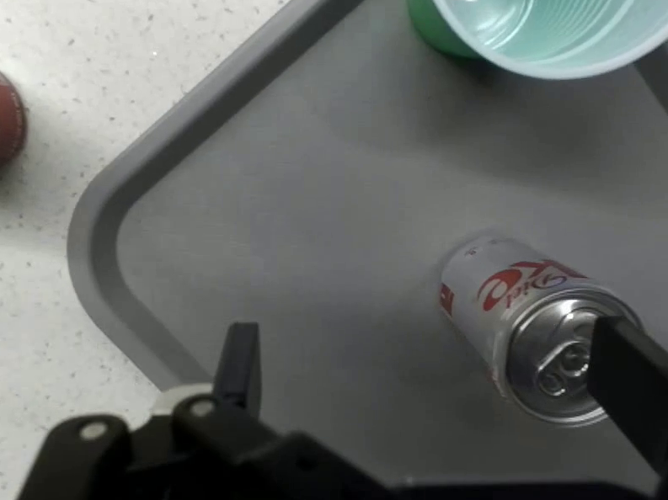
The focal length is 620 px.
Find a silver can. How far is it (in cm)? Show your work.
Pixel: (523, 305)
Edges: (499, 391), (563, 265)
Span in the image = sqrt((563 - 499)^2 + (391 - 265)^2) = 141 px
Real span ≈ 5.6 cm
Depth = focal length * real span / span in the image = 620 * 5.6 / 141 = 24.6 cm
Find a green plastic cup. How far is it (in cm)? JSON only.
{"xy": [557, 28], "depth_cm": 26.2}
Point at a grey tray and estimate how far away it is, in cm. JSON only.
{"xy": [355, 148], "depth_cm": 31.0}
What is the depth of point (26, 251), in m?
0.32
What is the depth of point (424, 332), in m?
0.33
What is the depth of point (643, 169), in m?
0.31
